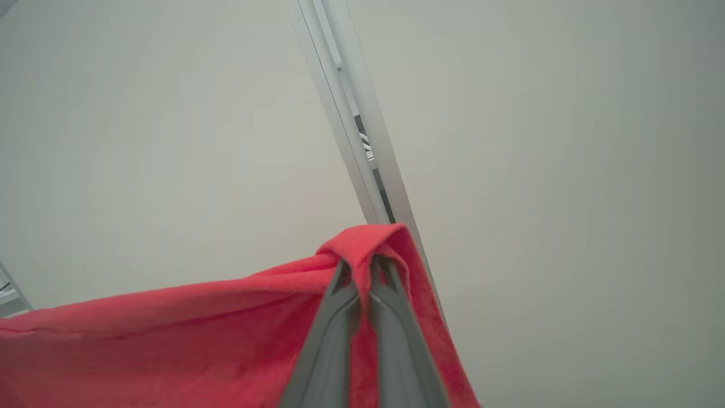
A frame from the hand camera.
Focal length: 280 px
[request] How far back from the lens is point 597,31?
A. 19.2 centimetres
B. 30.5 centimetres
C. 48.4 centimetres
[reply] B
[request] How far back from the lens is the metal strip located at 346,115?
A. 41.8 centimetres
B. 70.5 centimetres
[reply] A
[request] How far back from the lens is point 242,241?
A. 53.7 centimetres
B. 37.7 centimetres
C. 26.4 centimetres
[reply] A
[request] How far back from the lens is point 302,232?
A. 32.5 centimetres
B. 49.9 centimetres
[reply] B
